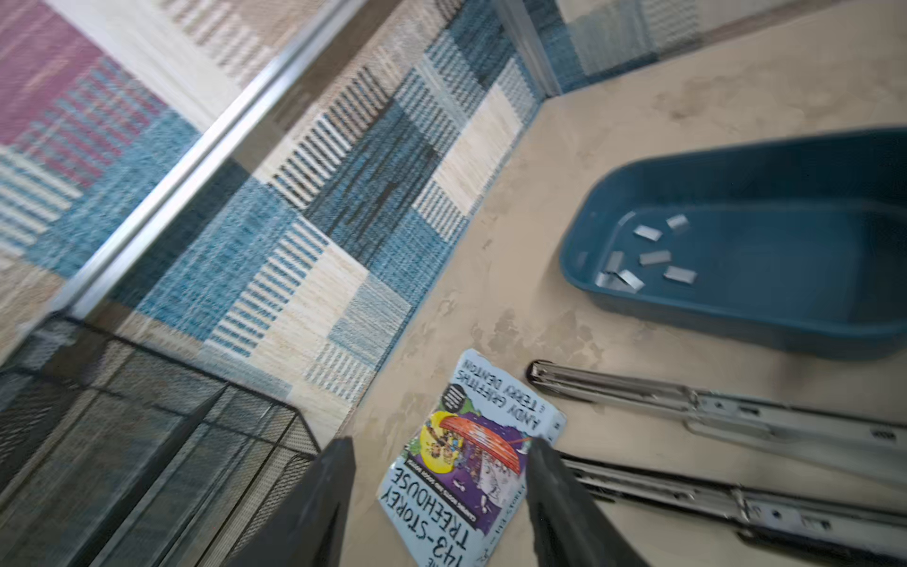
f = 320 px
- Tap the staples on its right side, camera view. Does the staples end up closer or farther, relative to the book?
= closer
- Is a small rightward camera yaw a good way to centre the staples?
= yes
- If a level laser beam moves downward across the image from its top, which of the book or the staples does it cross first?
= the staples
